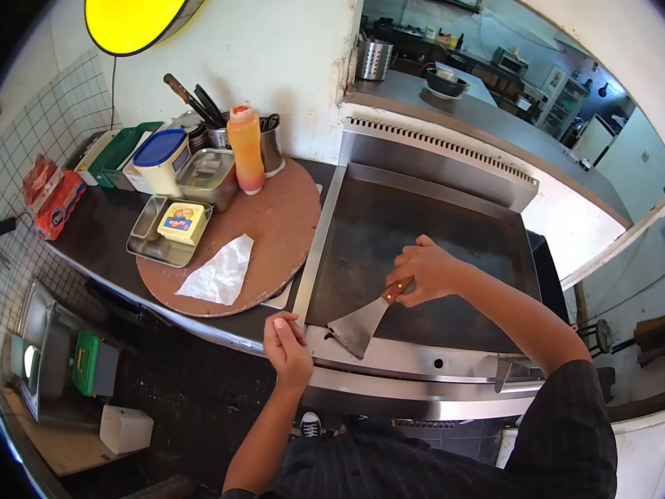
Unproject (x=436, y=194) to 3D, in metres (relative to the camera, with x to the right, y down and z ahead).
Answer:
(0.289, -0.156, 0.664)

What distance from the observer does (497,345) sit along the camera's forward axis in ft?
1.508

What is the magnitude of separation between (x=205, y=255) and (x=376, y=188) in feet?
1.596

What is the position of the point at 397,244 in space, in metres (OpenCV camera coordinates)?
(0.156, -0.013, 0.606)

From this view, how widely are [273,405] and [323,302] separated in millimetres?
226

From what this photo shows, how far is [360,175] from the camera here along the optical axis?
2.207ft

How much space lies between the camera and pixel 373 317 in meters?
0.454

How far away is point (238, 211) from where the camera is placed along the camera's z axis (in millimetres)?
692

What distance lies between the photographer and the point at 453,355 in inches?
19.37

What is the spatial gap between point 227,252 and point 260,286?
0.122 metres

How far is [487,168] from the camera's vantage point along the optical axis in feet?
1.922

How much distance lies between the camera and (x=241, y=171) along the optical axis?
62.6 cm

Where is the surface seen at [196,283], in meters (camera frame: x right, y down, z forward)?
(-0.332, 0.080, 0.554)

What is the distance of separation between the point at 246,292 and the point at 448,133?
694 millimetres

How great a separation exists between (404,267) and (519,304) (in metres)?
0.201

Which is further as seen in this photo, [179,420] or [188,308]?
[179,420]

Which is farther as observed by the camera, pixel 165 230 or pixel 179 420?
pixel 179 420

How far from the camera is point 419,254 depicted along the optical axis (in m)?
0.408

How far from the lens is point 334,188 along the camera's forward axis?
0.621 metres

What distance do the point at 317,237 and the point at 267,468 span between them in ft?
1.509
